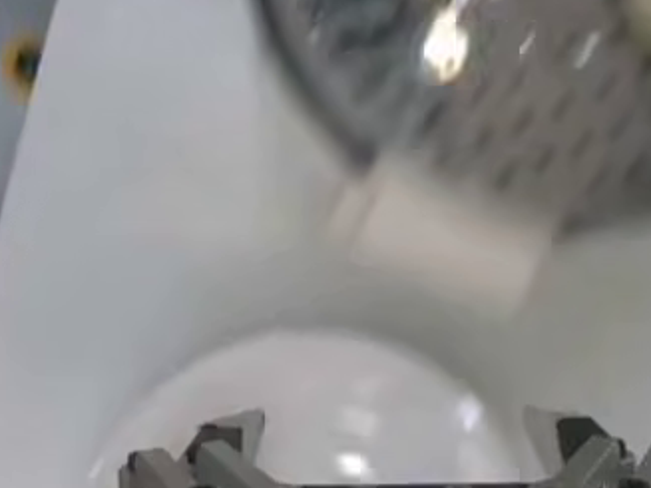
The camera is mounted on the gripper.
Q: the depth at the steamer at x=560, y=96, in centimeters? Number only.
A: 33.4
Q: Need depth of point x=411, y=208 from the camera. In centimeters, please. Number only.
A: 27.1
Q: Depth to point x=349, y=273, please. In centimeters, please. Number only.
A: 46.6
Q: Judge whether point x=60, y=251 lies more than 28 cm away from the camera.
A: yes
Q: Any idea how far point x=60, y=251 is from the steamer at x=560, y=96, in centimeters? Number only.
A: 32.7
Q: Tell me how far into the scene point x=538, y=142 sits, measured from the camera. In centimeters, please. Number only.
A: 33.2
